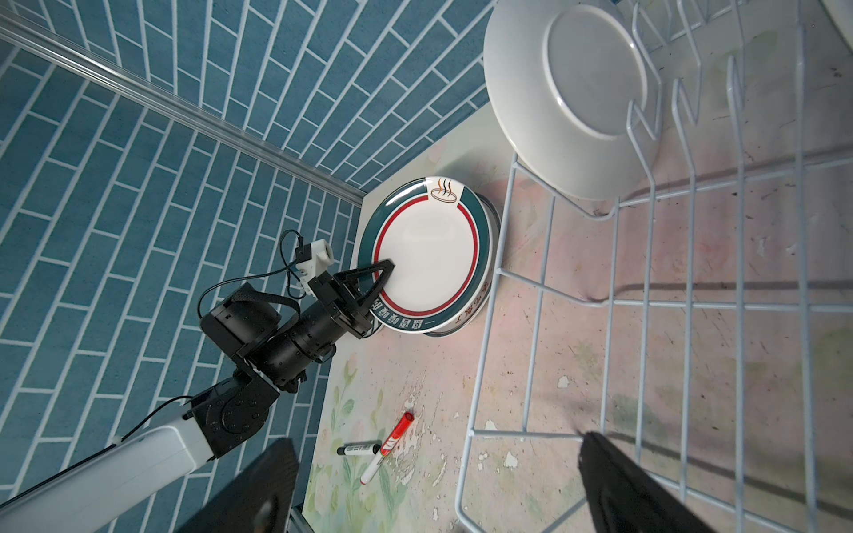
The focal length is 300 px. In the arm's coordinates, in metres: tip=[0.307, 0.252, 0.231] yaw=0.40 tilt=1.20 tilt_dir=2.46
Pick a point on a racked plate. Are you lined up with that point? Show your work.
Racked plate: pixel (576, 92)
Where the gripper would land if lowered vertically: (662, 451)
Gap right in the picture ≈ 0.051 m (measured in the arm's xy plane; from this camera angle, the point appears left of the landing spot)
Gap up in the picture ≈ 0.221 m
Picture right, in the arm's axes = (cos(yaw), sin(yaw)) = (cos(0.40), sin(0.40)) = (0.921, 0.389)
Picture up, in the arm's axes = (-sin(yaw), cos(yaw)) = (-0.389, 0.921)
Move = gap right * picture right + gap up * picture up = 0.051 * (0.921, 0.389) + 0.221 * (-0.389, 0.921) = (-0.039, 0.223) m
New position = tip + move = (0.307, 0.252) + (-0.039, 0.223) = (0.268, 0.475) m
Length of the move = sqrt((-0.039)^2 + 0.223^2) = 0.226 m
Lined up (within 0.02 m)? 0.226 >= 0.02, so no
